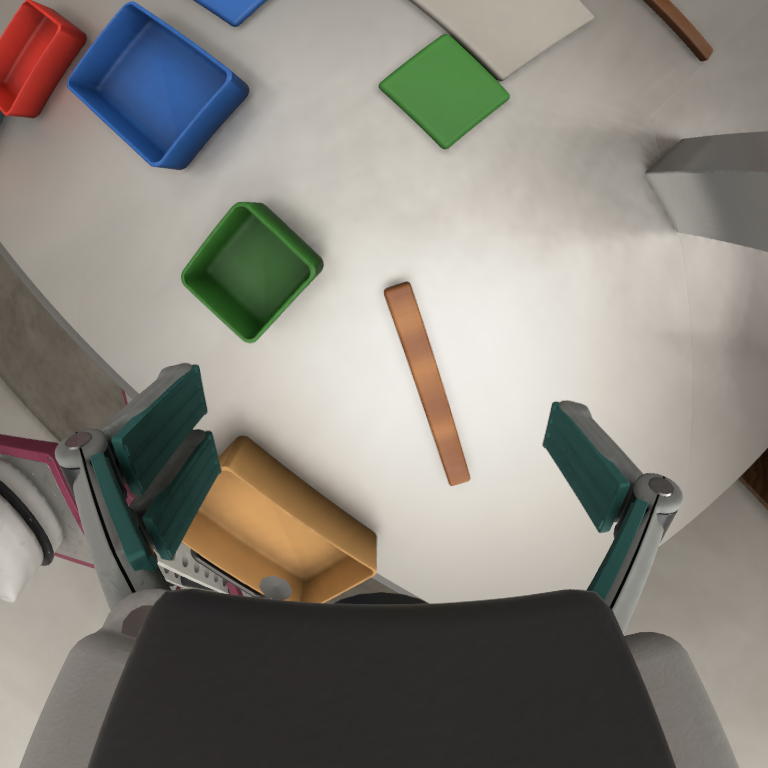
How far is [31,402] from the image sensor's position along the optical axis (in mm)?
1277

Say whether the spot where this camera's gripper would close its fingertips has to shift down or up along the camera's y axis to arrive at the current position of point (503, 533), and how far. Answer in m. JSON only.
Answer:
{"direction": "down", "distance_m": 0.142}

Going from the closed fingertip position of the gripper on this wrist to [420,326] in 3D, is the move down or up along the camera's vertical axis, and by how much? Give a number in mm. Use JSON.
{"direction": "up", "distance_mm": 54}

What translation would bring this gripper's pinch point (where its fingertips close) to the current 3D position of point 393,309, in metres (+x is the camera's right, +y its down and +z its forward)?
(0.008, -0.065, 0.135)

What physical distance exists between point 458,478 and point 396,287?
171 millimetres

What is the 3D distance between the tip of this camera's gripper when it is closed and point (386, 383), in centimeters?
17.3

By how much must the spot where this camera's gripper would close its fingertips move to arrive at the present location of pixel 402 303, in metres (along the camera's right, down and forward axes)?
(0.014, -0.069, 0.134)

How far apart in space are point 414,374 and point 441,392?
26mm

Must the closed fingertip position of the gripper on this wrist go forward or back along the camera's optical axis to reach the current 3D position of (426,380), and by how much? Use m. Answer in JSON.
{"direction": "forward", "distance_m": 0.158}

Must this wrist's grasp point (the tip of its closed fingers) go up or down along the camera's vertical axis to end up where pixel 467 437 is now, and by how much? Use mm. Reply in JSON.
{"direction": "down", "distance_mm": 32}

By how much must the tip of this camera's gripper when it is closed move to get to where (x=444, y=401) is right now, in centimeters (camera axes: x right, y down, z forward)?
(4.8, 0.0, 16.5)

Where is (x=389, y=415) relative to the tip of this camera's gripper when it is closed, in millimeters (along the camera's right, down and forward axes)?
(6, 12, 184)

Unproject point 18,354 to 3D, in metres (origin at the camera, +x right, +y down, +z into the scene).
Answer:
(-1.591, -0.128, 1.179)

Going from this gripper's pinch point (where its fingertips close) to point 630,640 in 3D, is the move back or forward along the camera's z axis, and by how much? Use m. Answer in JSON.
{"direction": "back", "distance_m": 0.097}

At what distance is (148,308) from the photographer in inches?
10.86

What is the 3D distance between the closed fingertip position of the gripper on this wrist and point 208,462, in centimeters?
6.2

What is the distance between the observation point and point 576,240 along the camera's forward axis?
0.26 meters

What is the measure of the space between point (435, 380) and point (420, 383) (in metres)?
0.01

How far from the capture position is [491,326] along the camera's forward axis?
0.934 feet

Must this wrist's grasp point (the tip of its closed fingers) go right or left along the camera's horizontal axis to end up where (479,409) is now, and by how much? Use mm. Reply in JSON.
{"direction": "right", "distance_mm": 80}
